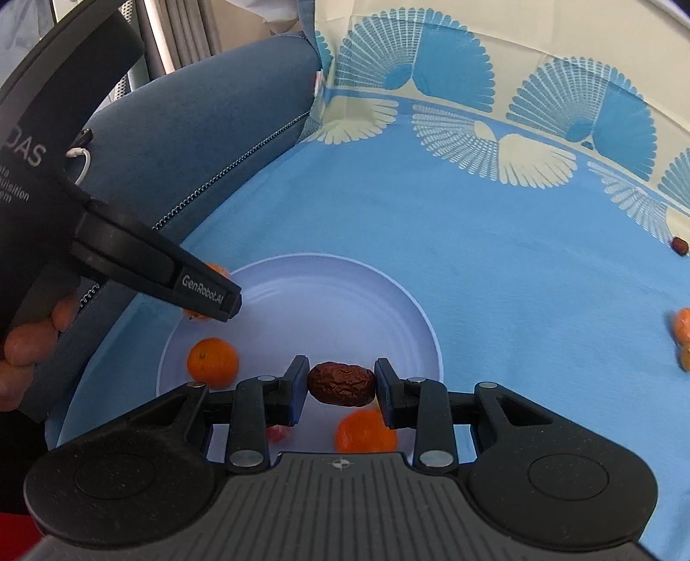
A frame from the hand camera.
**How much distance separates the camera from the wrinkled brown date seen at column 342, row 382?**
approximately 12.9 cm

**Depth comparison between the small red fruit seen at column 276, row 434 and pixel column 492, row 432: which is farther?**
the small red fruit seen at column 276, row 434

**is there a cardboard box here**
no

